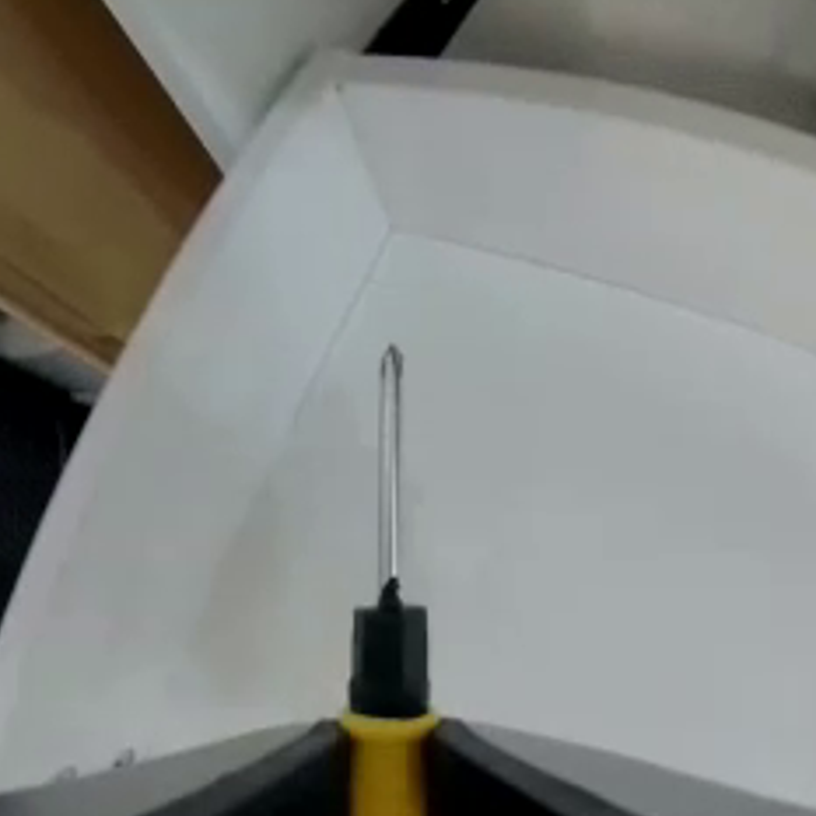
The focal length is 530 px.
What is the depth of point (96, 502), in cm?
13.5
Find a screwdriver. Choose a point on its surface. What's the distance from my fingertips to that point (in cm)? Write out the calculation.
Where the fingertips would meet: pixel (352, 706), depth ≈ 10.7 cm
Screwdriver: pixel (390, 719), depth ≈ 10.4 cm
Ahead = object depth − fingertip depth = 10.4 − 10.7 = -0.3 cm
Right of the fingertips ≈ 0.8 cm
Down from the fingertips ≈ 0.1 cm
Total distance = √(ahead² + right² + down²) = √((-0.3)² + 0.8² + 0.1²) = 0.9 cm
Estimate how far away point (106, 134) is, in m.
0.232
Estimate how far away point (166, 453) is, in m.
0.152
